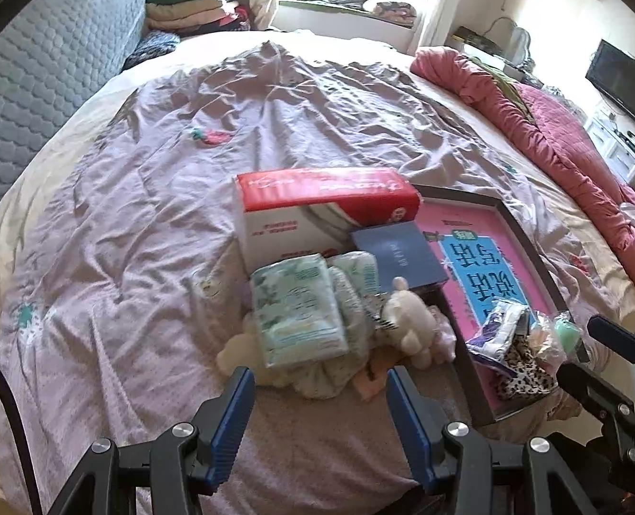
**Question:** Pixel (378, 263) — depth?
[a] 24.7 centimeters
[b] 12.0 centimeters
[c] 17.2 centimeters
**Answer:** [a] 24.7 centimeters

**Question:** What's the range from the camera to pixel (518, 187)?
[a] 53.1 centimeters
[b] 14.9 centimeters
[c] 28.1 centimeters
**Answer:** [a] 53.1 centimeters

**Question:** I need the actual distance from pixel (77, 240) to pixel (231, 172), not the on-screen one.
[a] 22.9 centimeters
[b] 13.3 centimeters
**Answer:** [a] 22.9 centimeters

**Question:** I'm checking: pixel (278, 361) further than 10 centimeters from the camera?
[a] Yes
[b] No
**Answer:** [a] Yes

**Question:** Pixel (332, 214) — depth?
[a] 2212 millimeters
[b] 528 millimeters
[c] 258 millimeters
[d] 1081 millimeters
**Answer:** [c] 258 millimeters

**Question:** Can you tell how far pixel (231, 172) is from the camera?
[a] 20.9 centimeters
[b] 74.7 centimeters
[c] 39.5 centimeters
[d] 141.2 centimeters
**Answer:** [c] 39.5 centimeters

